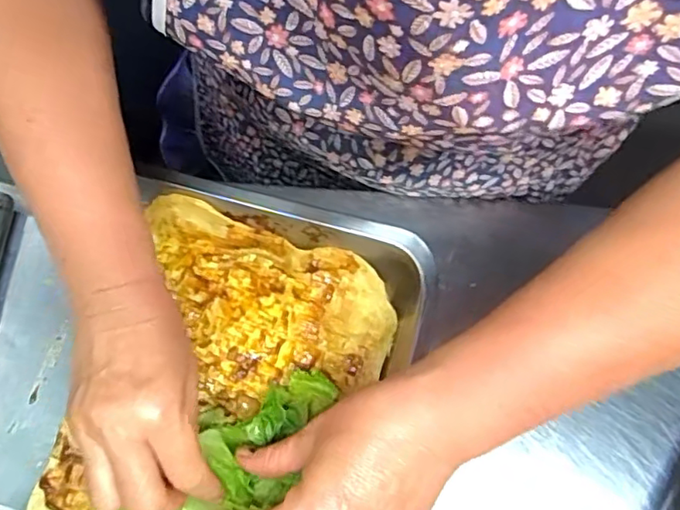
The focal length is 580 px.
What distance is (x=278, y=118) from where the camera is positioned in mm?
428

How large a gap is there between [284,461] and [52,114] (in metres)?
0.232

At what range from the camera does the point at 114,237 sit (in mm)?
314

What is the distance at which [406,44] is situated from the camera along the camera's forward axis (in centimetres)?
21.1

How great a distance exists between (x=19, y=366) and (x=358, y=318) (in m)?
0.248

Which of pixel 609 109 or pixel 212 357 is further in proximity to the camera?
pixel 212 357

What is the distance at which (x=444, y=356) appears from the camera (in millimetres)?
296

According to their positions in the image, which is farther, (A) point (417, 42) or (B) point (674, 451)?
(B) point (674, 451)

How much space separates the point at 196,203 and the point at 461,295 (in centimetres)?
21.1

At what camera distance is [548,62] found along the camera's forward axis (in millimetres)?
226

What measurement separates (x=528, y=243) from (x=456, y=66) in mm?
281

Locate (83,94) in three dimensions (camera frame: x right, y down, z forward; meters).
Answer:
(-0.144, -0.089, 0.304)

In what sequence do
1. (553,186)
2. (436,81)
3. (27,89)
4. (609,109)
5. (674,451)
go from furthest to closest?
(553,186) > (674,451) > (27,89) > (609,109) > (436,81)

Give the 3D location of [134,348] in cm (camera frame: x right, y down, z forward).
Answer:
(-11.3, 5.1, 30.2)

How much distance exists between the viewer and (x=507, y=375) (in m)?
0.284

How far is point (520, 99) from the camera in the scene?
241 millimetres

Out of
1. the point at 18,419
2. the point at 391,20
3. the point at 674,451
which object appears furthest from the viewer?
the point at 674,451

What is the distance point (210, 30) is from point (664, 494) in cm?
40.5

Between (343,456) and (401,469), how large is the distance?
0.094ft

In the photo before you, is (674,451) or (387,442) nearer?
(387,442)

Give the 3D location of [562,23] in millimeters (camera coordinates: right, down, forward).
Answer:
(75, -80, 211)

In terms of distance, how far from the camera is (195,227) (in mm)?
417

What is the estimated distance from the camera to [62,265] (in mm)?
311
